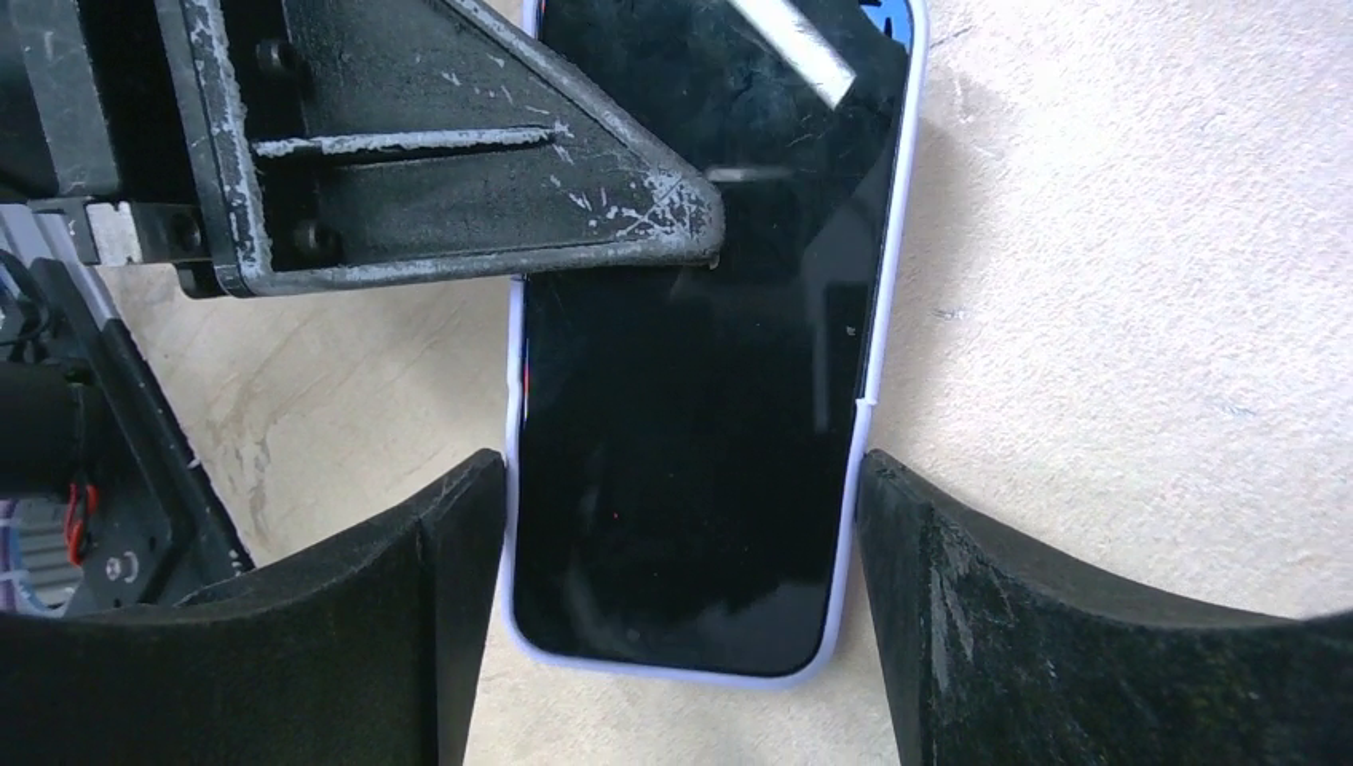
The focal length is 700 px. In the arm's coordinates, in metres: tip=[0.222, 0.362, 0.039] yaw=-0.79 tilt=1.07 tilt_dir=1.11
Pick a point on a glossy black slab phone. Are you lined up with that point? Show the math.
Glossy black slab phone: pixel (696, 431)
Where the gripper would land if it went straight down: (682, 464)
Error right in the picture ~ 0.007 m
Error up in the picture ~ 0.007 m
Picture right, in the arm's axes = (cos(yaw), sin(yaw)) = (cos(-0.79), sin(-0.79)) = (0.704, -0.710)
Picture up, in the arm's axes = (-sin(yaw), cos(yaw)) = (0.710, 0.704)
Move = error right * picture right + error up * picture up = 0.007 * (0.704, -0.710) + 0.007 * (0.710, 0.704) = (0.010, 0.000) m
New position = tip + move = (0.222, 0.362) + (0.010, 0.000) = (0.232, 0.362) m
Length of the move = sqrt(0.010**2 + 0.000**2) = 0.010 m
Lined up (within 0.02 m)? 0.010 < 0.02, so yes
